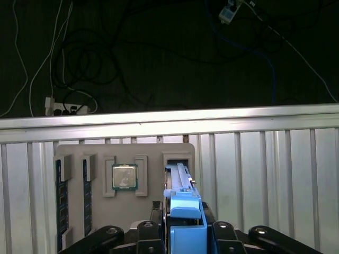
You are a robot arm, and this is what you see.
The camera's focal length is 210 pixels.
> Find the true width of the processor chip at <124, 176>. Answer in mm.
~35 millimetres
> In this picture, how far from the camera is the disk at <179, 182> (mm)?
~183 millimetres
